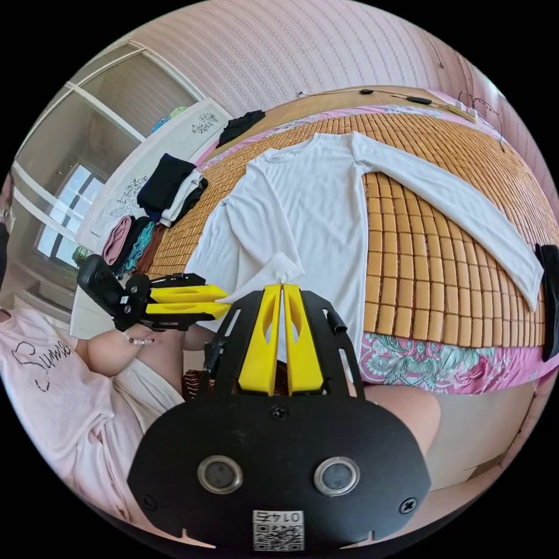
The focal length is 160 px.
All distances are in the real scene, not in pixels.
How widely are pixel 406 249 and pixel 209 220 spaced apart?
0.654 metres

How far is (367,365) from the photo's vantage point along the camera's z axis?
0.751ft

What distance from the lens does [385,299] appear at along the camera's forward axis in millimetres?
239

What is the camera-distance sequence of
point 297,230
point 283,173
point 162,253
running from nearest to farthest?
point 297,230
point 283,173
point 162,253

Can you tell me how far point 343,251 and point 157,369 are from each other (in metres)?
0.583

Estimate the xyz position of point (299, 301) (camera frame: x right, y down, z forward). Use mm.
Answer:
(13, 10, 102)

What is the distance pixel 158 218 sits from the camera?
2.464ft

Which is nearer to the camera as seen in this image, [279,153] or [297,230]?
[297,230]

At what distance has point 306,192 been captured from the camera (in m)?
0.412

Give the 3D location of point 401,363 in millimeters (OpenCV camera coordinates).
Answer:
(197, 125, 201)

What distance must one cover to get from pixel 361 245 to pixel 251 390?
0.993 feet

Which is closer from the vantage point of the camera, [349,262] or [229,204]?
[349,262]

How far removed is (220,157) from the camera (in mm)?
1016

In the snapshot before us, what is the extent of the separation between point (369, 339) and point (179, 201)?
1028mm

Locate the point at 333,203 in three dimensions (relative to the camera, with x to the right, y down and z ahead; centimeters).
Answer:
(13.0, -19.7, 35.3)

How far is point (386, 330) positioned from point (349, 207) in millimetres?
271

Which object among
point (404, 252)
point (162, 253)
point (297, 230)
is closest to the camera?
point (404, 252)

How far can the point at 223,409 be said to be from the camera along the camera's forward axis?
0.044 metres

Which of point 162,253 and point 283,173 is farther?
point 162,253

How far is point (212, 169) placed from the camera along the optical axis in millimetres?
964

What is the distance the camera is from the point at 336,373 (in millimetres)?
61

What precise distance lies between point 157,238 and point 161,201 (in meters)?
0.252

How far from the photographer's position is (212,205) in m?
0.667
